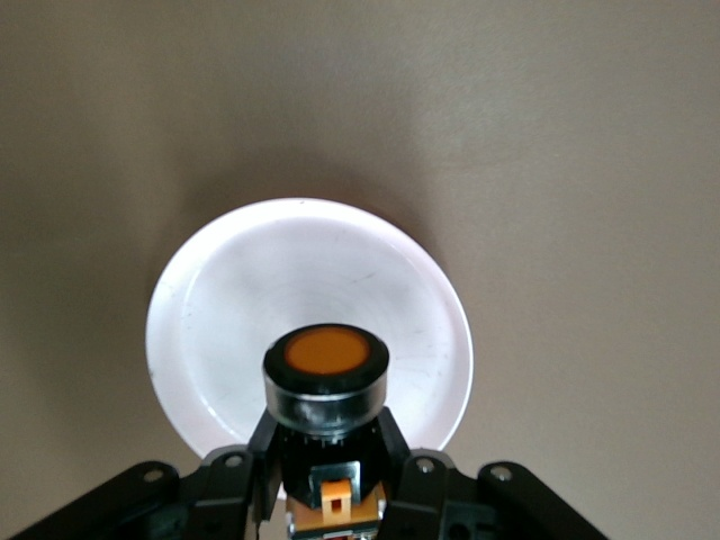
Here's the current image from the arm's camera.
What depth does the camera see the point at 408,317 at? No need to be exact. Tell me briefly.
10 inches or so.
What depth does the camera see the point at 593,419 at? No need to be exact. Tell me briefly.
10 inches or so.
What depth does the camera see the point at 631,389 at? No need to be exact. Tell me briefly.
10 inches or so.
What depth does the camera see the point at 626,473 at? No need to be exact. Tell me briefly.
11 inches or so.
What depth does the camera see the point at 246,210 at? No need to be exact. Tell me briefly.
9 inches or so.
